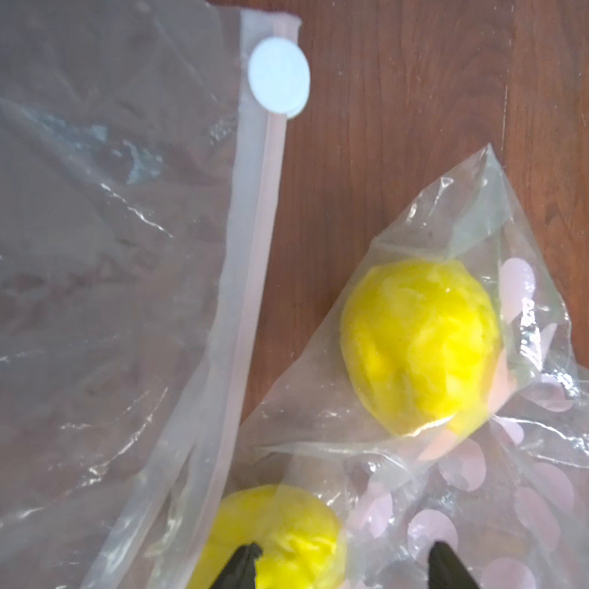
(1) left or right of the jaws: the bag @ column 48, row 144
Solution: Left.
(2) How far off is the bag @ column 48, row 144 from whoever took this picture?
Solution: 141 millimetres.
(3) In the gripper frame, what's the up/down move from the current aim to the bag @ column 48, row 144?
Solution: 85 millimetres up.
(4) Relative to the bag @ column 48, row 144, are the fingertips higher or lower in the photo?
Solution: Lower.
